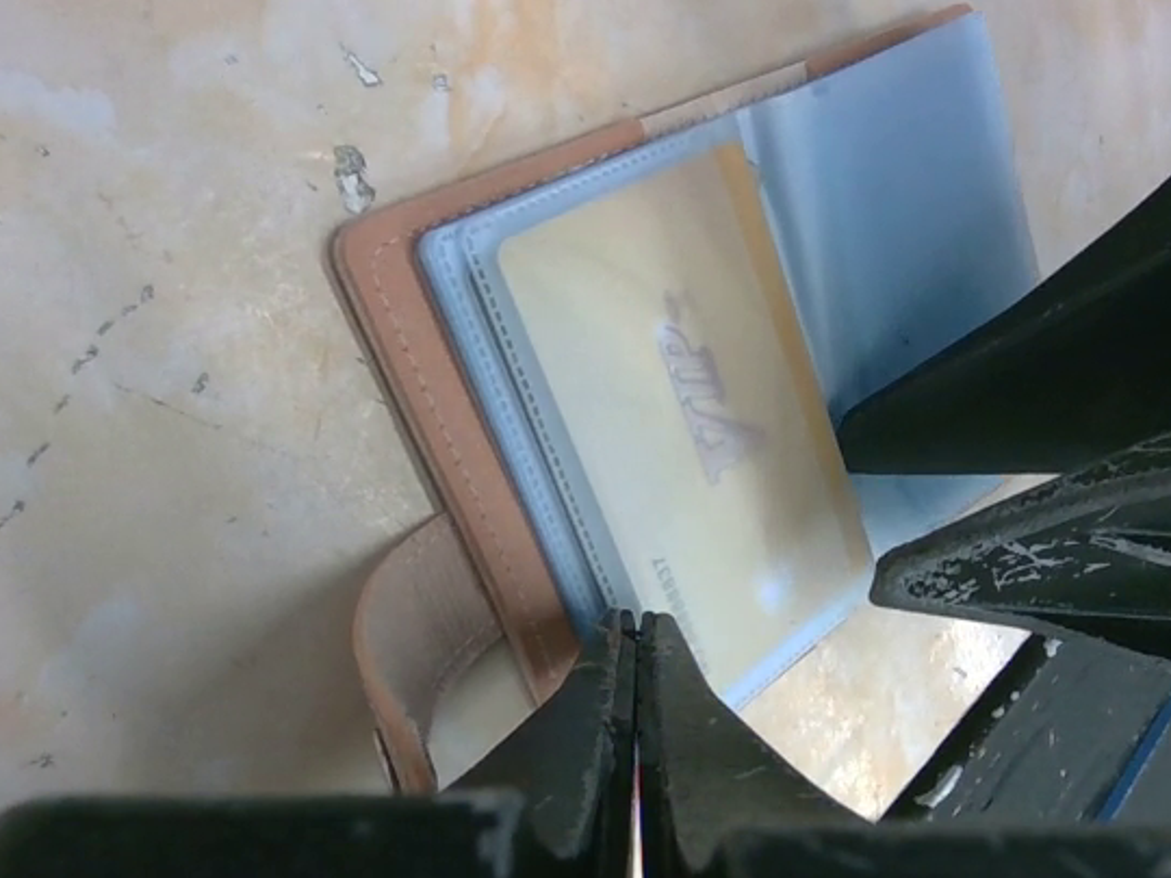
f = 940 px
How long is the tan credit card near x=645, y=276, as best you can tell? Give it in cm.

Roughly 8.6 centimeters at its longest.

